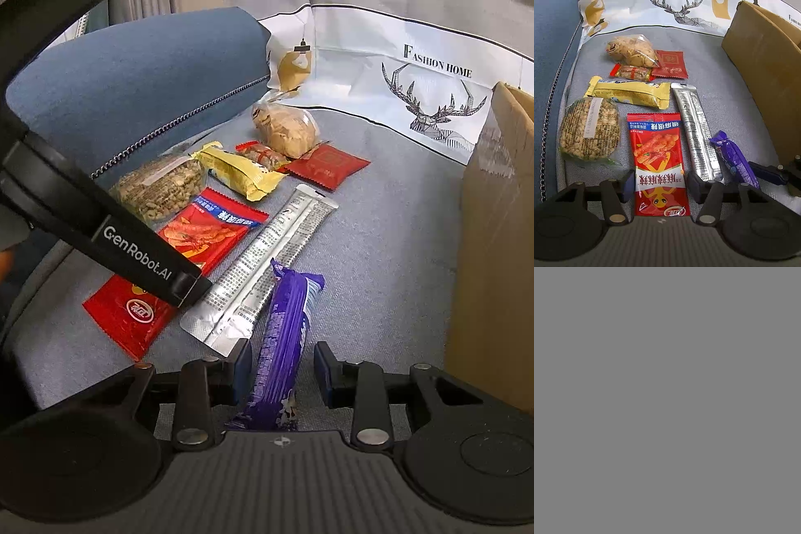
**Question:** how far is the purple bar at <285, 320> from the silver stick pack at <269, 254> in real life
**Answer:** 7.6 cm.

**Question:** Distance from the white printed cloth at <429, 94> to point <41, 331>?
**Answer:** 60.3 cm.

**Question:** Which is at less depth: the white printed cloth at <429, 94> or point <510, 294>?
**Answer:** Point <510, 294>.

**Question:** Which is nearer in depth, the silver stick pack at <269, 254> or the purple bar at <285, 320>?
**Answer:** The purple bar.

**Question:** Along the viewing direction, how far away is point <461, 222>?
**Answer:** 23.6 cm.

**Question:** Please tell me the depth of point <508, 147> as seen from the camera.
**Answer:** 14.1 cm.

